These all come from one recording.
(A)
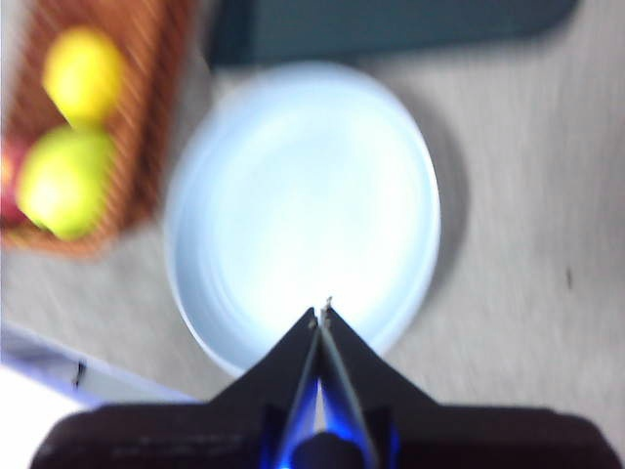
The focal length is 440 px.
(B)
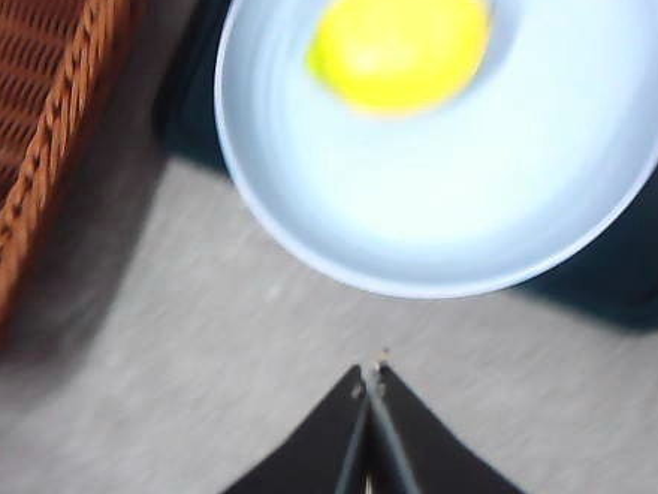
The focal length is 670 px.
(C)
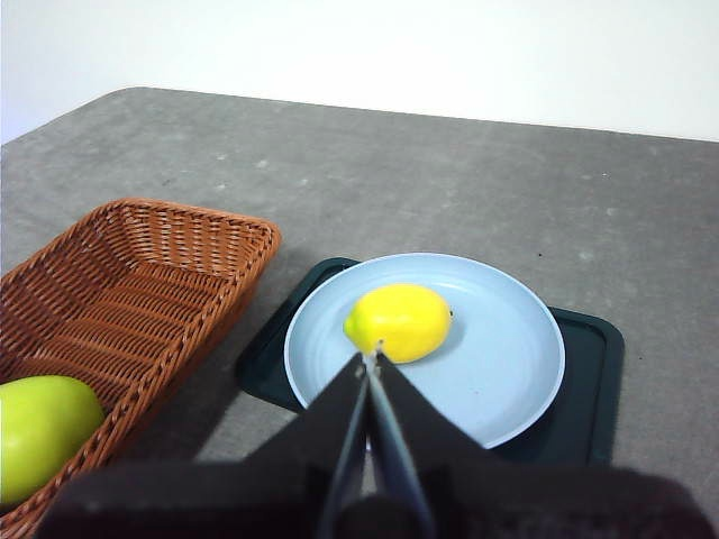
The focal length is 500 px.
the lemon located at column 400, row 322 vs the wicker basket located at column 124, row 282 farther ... the wicker basket
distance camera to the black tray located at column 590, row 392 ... 349 millimetres
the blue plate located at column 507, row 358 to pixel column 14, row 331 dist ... 384 millimetres
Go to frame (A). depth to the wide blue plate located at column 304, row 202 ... 298 millimetres
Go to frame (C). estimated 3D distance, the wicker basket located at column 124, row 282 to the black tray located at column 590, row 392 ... 408 millimetres
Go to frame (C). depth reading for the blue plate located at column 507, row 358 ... 368 millimetres
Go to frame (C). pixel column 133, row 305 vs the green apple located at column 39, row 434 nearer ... the green apple located at column 39, row 434
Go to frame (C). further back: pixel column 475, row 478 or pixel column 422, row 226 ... pixel column 422, row 226
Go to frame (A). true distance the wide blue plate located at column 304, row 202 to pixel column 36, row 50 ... 323 millimetres
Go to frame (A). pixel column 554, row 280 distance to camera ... 216 millimetres
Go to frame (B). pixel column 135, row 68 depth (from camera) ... 351 millimetres
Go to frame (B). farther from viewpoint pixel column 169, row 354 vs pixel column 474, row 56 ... pixel column 169, row 354
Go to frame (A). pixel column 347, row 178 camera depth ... 284 millimetres
